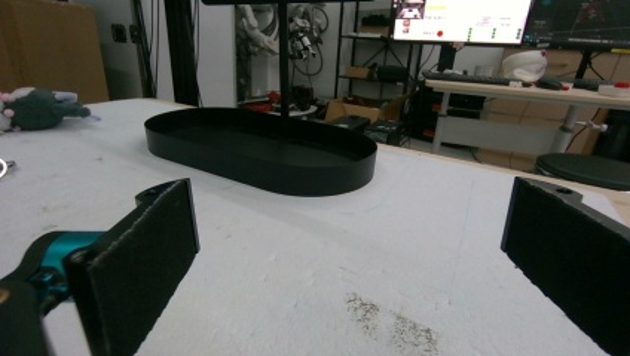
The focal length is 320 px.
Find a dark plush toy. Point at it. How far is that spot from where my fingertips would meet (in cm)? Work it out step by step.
Where the fingertips would meet: at (340, 196), depth ~ 11.2 cm
Dark plush toy: at (36, 109), depth ~ 42.1 cm
Forward = object depth - fingertip depth = 42.1 - 11.2 = 30.9 cm
Right of the fingertips ~ -37.5 cm
Down from the fingertips ~ -9.6 cm
Distance = sqrt(forward**2 + right**2 + down**2) = sqrt(30.9**2 + (-37.5)**2 + (-9.6)**2) = 49.5 cm
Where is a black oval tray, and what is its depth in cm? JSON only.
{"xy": [329, 150], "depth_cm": 41.7}
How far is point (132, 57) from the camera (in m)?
2.020
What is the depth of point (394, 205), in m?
0.292
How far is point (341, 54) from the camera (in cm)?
330.3
